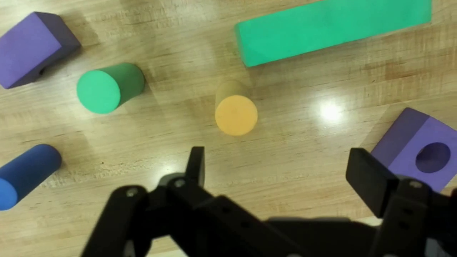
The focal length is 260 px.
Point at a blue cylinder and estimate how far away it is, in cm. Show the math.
Pixel: (26, 171)
Edge pixels: (12, 160), (35, 187)
Size in pixels = sqrt((35 - 12)^2 + (187 - 160)^2) = 35 px
Actual size ≈ 3.7 cm
Distance = focal length * actual size / size in pixels = 260 * 3.7 / 35 = 27.5 cm
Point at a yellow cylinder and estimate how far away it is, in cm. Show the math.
Pixel: (235, 115)
Edge pixels: (215, 108), (256, 108)
Size in pixels = 256 - 215 = 41 px
Actual size ≈ 3.5 cm
Distance = focal length * actual size / size in pixels = 260 * 3.5 / 41 = 22.2 cm
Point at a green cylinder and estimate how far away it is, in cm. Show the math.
Pixel: (110, 85)
Edge pixels: (106, 67), (116, 108)
Size in pixels = sqrt((116 - 106)^2 + (108 - 67)^2) = 42 px
Actual size ≈ 3.7 cm
Distance = focal length * actual size / size in pixels = 260 * 3.7 / 42 = 22.9 cm
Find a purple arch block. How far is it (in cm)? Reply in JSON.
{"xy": [415, 150], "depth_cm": 28.5}
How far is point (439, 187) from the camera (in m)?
0.299
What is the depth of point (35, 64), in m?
0.252
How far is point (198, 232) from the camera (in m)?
0.094
